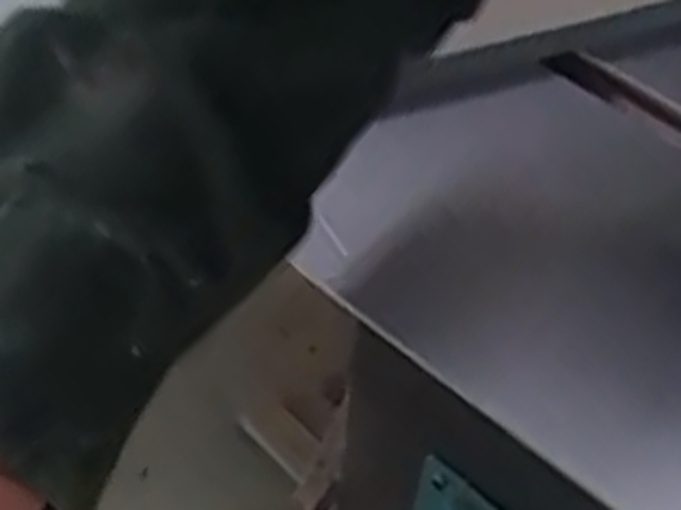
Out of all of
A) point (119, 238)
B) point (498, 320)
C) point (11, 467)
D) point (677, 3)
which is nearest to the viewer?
point (11, 467)

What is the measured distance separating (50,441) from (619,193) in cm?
29.5

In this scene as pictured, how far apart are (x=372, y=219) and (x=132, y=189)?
0.211 m

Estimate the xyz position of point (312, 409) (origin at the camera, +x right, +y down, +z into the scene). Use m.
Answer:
(-0.021, 0.113, 0.935)

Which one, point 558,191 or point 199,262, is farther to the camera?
point 558,191

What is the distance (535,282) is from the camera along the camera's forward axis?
1.608 ft

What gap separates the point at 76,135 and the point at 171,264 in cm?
4.0

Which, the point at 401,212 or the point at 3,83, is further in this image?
the point at 401,212

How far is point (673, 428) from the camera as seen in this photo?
0.446 metres

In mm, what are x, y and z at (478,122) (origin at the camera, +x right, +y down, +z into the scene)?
(57, -55, 532)

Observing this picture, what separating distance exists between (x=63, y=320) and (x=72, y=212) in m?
0.027

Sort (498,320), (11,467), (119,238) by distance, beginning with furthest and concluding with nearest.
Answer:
(498,320)
(119,238)
(11,467)

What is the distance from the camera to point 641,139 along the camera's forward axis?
517mm

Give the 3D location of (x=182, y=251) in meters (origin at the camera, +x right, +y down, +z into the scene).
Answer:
(-0.038, -0.001, 0.308)

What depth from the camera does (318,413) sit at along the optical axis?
0.935 m

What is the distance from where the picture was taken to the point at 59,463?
275mm

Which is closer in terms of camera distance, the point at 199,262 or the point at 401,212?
the point at 199,262

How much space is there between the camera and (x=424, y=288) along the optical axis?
0.486 meters

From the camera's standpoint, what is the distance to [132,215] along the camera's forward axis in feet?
0.971

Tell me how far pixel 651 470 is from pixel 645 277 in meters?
0.077

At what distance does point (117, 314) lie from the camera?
29.1 centimetres

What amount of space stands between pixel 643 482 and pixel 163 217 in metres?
0.216

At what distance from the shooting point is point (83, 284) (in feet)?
0.933
